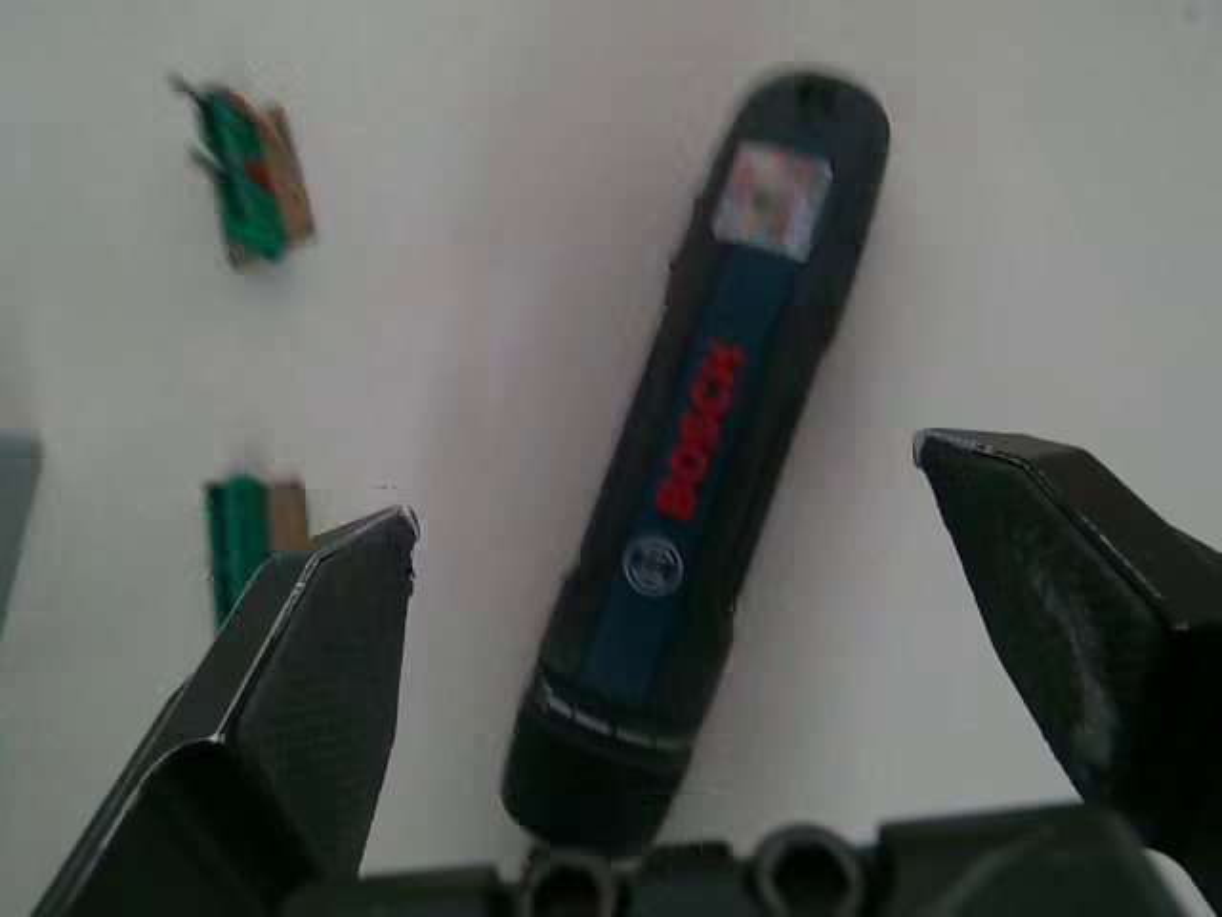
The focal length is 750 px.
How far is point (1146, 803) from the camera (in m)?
0.06
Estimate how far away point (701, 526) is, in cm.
14.4
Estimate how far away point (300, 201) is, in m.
0.20
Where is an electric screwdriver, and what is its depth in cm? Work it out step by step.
Position in the image: (638, 639)
Edges: (621, 436), (772, 488)
Apparent size = √((772 − 621)² + (488 − 436)²) = 160 px
Physical size ≈ 3.2 cm
Depth = focal length × physical size ÷ apparent size = 750 × 3.2 ÷ 160 = 15.0 cm
